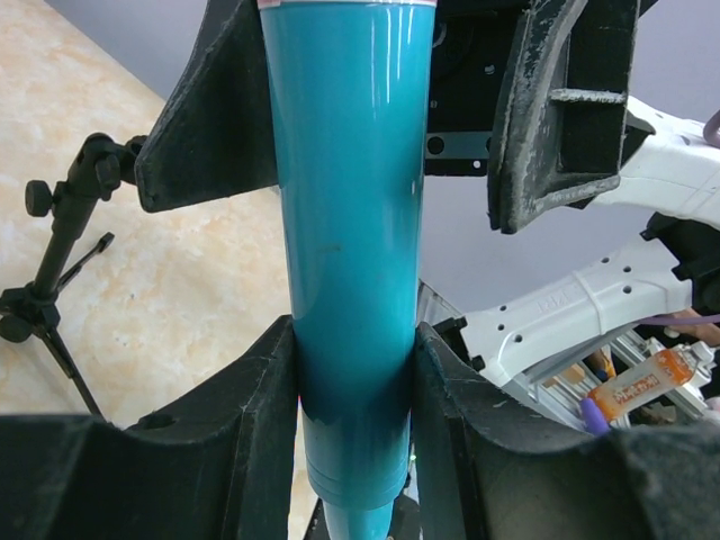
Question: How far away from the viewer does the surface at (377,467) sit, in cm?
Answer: 13.8 cm

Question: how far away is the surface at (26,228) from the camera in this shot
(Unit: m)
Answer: 0.430 m

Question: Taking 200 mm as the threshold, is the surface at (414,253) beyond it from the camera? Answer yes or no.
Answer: no

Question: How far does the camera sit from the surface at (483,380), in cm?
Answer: 9.6 cm

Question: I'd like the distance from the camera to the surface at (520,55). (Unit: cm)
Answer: 9.6 cm

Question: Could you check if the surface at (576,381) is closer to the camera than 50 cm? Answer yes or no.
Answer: no

